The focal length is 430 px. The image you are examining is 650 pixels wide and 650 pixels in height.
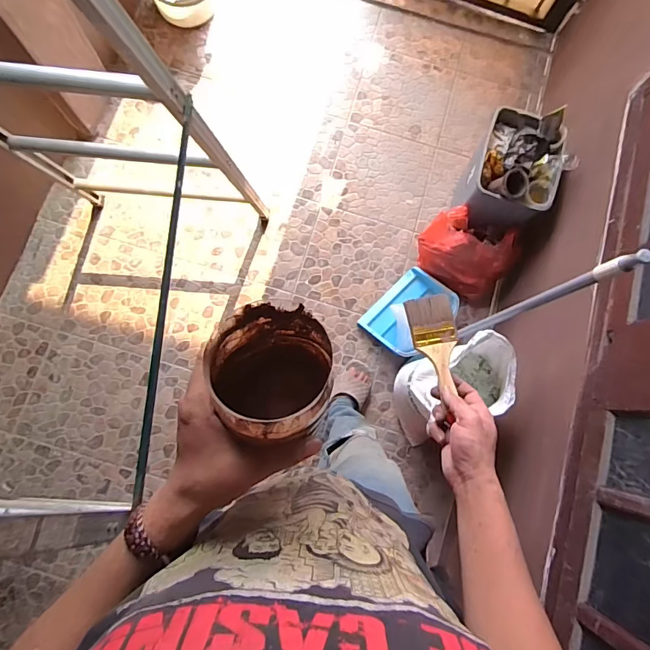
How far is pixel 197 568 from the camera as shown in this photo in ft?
0.974

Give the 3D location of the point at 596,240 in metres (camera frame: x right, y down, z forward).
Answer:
(0.653, -0.202, 1.031)

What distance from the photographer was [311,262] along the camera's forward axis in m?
1.508

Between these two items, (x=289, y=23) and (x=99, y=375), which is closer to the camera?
(x=99, y=375)

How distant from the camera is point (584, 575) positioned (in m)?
0.767

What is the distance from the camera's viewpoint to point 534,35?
1.766 m

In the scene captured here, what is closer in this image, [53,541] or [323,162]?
[53,541]

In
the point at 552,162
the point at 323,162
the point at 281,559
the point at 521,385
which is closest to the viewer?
the point at 281,559

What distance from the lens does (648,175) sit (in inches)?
35.88

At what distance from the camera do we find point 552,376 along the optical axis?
1029 mm

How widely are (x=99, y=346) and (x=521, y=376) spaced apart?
132.9cm

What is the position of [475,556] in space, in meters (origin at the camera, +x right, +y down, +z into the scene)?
(0.156, 0.239, 0.442)

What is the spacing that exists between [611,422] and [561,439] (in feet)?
0.533

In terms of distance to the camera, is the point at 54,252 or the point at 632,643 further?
the point at 54,252

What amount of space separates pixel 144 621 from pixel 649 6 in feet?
5.398

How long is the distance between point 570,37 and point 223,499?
2.017 metres

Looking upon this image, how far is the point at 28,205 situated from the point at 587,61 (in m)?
1.926

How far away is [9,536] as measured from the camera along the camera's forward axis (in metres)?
0.372

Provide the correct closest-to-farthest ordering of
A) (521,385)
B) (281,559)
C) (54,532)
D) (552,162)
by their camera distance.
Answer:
(281,559) < (54,532) < (521,385) < (552,162)

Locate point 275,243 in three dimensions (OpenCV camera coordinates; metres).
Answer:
(-0.175, -0.287, 1.515)

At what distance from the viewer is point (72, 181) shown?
1313 millimetres

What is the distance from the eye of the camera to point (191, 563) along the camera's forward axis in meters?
0.308

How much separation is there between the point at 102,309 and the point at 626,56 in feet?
5.716
